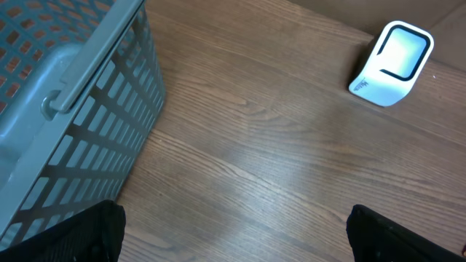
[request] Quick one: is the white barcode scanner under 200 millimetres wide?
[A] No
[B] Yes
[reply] B
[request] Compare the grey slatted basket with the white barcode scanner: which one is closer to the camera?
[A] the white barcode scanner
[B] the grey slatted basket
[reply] B
